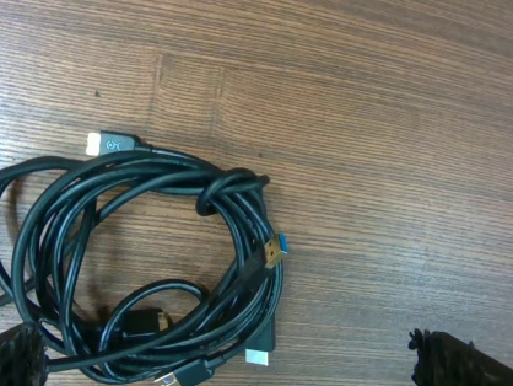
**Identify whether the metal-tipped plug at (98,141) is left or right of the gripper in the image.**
left

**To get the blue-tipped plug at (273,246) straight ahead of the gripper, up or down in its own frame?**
down

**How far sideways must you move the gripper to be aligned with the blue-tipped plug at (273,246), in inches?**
right by 0.7

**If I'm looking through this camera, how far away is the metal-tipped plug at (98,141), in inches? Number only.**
8.8

